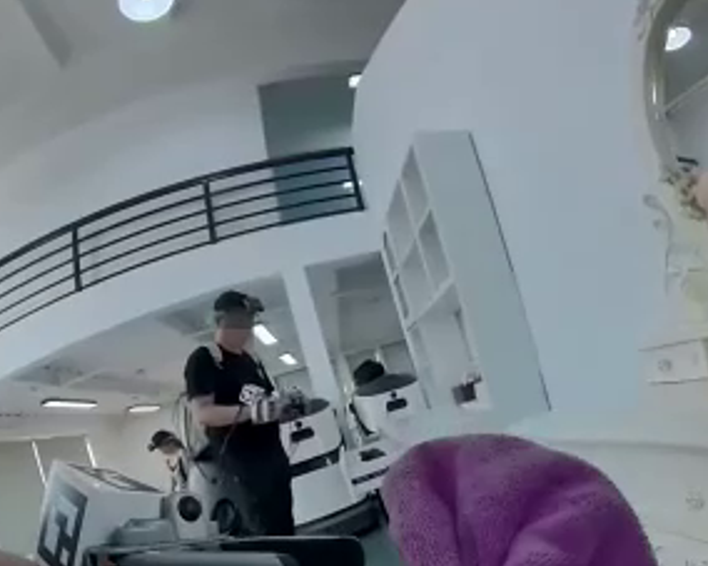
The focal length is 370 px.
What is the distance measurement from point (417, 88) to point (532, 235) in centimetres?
130.7

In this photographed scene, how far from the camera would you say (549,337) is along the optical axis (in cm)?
119.9

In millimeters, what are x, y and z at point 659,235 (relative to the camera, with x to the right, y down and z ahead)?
(634, -151, 667)

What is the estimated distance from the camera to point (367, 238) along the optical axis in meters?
3.93

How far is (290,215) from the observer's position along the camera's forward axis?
416.7 cm

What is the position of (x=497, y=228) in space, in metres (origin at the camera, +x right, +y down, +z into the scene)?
(0.545, -0.238, 1.465)

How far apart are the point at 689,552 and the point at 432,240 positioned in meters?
1.52

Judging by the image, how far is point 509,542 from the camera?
0.270ft

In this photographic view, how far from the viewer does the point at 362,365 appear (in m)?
3.07

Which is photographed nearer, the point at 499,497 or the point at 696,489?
the point at 499,497

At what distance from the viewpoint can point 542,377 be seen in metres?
1.28

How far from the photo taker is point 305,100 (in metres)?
4.71

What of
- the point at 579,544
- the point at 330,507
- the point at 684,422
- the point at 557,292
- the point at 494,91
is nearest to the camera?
the point at 579,544

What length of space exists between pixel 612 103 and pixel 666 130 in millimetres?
174

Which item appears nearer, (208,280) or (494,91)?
(494,91)

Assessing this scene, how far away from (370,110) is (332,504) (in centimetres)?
307.8

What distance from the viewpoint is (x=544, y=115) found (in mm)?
1068

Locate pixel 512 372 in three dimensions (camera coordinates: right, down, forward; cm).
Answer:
(58.3, 31.8, 130.3)

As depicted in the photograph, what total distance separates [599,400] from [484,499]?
1120 mm

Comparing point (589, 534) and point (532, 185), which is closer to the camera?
point (589, 534)

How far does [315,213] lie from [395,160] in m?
1.54

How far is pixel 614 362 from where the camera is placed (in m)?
0.85

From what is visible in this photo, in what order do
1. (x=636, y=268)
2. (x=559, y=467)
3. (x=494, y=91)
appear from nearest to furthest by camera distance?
(x=559, y=467), (x=636, y=268), (x=494, y=91)
